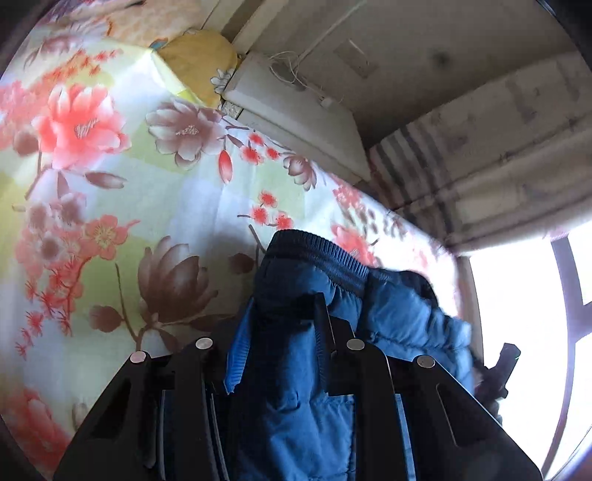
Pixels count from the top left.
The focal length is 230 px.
the spot at pixel (276, 166)-the nightstand at (296, 114) closer to camera = spot at pixel (276, 166)
the spot at pixel (289, 272) z-depth (m) = 0.131
distance camera to the spot at pixel (483, 147) (m) = 0.540
